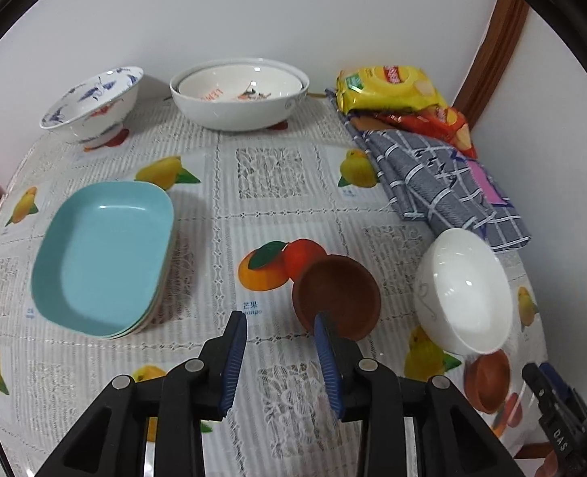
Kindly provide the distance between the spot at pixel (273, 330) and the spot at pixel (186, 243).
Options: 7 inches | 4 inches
4 inches
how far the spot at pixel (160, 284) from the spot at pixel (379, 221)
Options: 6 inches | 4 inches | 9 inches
9 inches
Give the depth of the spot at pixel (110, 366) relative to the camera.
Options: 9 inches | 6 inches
6 inches
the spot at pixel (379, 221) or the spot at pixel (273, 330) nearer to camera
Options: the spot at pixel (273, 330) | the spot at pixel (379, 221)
the spot at pixel (273, 330)
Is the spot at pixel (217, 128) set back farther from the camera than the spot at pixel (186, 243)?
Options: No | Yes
Yes
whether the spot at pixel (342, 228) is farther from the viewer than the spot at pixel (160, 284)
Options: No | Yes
Yes
